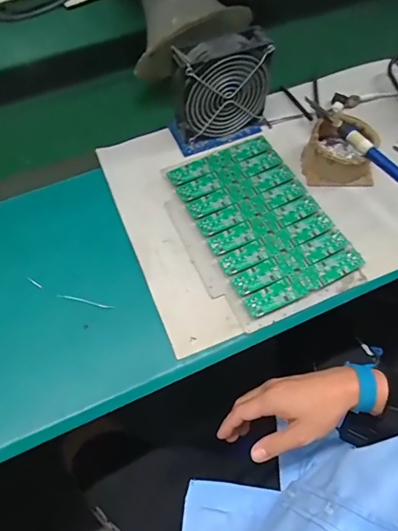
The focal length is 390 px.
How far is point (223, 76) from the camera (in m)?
0.484
